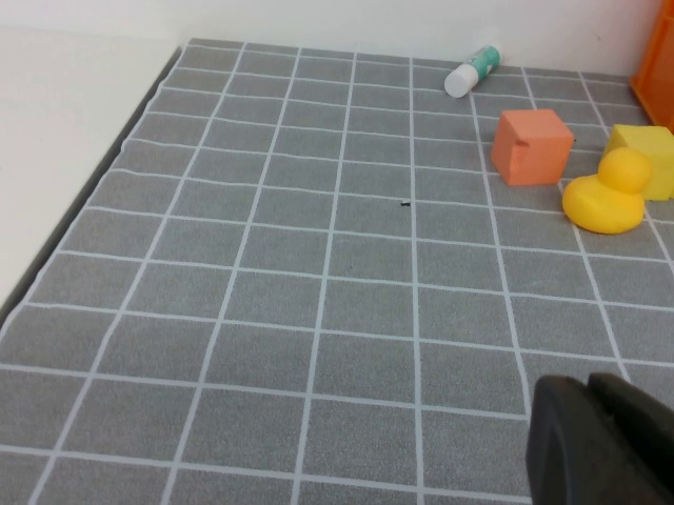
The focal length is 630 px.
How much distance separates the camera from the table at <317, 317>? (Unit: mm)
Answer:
324
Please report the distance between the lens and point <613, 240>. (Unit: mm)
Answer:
385
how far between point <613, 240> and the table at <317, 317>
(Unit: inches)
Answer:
7.5
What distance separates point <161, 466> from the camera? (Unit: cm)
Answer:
25.7
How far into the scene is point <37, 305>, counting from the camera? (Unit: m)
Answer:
0.322
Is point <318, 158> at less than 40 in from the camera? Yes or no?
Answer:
yes
